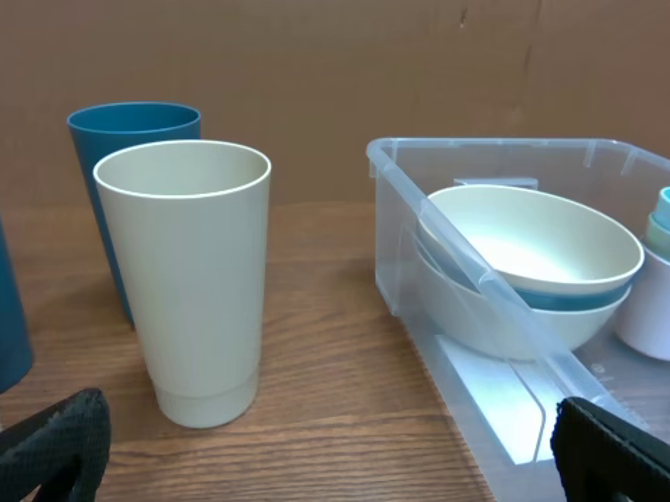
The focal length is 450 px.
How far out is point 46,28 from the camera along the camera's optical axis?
0.475 meters

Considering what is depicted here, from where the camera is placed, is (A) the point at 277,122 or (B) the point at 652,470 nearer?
(B) the point at 652,470

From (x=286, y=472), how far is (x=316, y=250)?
272 millimetres

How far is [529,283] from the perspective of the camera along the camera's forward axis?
28.8cm

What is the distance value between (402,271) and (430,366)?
0.076 metres

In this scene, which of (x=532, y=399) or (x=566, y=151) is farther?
(x=566, y=151)

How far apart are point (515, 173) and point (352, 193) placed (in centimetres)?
23.9

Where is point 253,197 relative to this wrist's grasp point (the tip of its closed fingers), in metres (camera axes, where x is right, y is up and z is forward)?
(-0.040, 0.061, 0.130)

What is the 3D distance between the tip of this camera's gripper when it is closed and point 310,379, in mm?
249

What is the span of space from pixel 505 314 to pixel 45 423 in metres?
0.172

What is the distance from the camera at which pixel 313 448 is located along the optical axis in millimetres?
284

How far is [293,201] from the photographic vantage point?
2.037 feet

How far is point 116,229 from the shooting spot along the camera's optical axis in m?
0.223

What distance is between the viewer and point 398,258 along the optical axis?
1.217 feet

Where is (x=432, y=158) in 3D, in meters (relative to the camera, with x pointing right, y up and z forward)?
(0.090, 0.086, 0.421)

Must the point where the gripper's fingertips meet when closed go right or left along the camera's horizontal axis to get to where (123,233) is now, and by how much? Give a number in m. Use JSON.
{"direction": "left", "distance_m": 0.103}

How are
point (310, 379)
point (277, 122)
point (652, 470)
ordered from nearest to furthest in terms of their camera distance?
point (652, 470) < point (310, 379) < point (277, 122)

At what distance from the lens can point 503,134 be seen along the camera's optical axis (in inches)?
24.59

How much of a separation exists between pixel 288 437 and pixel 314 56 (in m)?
0.427

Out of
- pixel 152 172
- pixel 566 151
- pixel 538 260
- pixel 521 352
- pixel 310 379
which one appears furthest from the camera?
pixel 566 151

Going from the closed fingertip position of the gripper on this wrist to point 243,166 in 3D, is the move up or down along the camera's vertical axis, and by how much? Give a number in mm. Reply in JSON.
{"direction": "up", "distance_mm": 85}

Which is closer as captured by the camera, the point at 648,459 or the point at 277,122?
the point at 648,459

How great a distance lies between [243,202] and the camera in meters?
0.221

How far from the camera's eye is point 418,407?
0.316 metres

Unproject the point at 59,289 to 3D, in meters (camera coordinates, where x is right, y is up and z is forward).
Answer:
(-0.256, -0.036, 0.418)

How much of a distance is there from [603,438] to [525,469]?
16.4 cm

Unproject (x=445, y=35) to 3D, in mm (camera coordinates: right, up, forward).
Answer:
(134, 262, 548)
